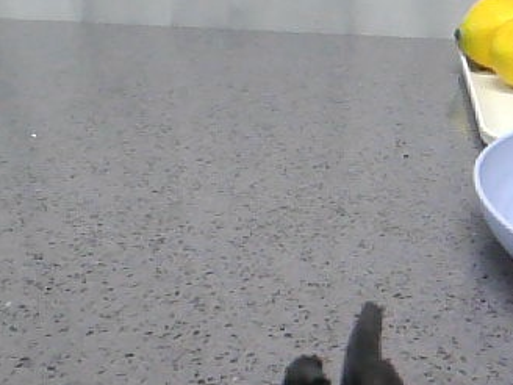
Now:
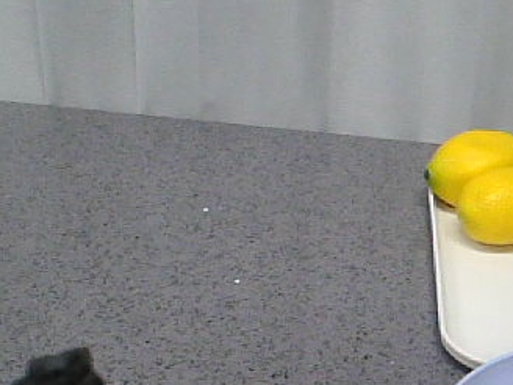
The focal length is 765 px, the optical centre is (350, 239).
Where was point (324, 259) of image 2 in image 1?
[358, 103]
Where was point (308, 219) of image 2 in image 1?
[340, 82]
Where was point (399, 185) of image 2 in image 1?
[429, 63]
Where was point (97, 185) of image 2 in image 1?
[130, 66]
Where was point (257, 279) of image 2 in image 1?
[292, 115]
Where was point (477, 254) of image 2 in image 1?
out of view
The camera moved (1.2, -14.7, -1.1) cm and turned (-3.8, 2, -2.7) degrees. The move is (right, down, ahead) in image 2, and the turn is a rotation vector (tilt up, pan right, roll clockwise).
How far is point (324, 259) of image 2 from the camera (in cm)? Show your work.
Same point in image 1: (358, 103)
Lens distortion: small
Without the rotation = (358, 103) rotated by (3.8, -2, 2.7) degrees = (339, 50)
Parallax in y = 50 - 259 = -209 px
Pixels from centre = 50 - 239 = -189 px
Depth = (focal length × move down - pixels from centre × move ahead) / parallax = (765 × (-14.7) - (-189) × (-1.1)) / (-209) = (-11245.5 - 207.9) / (-209) = -11453.4 / (-209) = 54.8 cm
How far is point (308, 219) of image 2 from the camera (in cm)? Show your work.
Same point in image 1: (340, 82)
Lens distortion: small
Without the rotation = (340, 82) rotated by (3.8, -2, 2.7) degrees = (322, 27)
Parallax in y = 27 - 219 = -192 px
Pixels from centre = 27 - 239 = -212 px
Depth = (focal length × move down - pixels from centre × move ahead) / parallax = (765 × (-14.7) - (-212) × (-1.1)) / (-192) = (-11245.5 - 233.2) / (-192) = -11478.7 / (-192) = 59.8 cm
